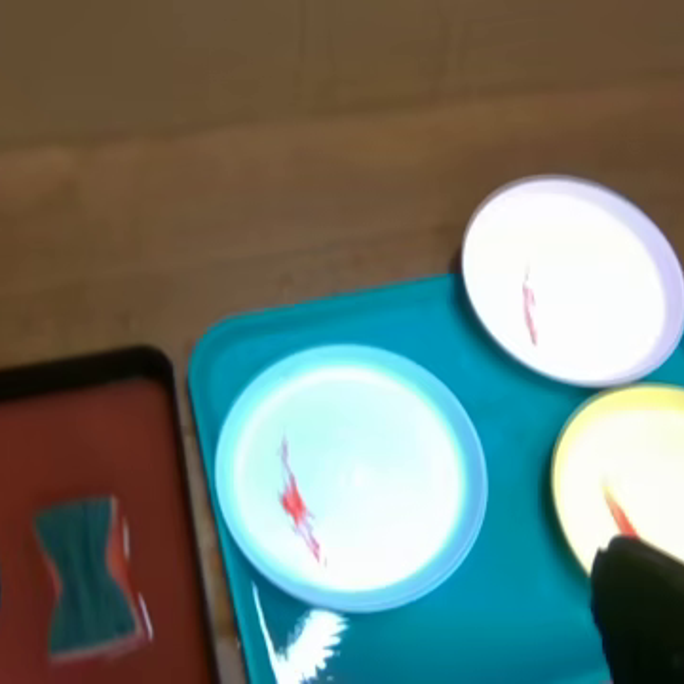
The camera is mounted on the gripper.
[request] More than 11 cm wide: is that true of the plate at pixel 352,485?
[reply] Yes
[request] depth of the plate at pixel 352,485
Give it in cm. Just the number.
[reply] 43.7
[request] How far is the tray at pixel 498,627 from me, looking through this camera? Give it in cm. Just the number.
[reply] 40.0
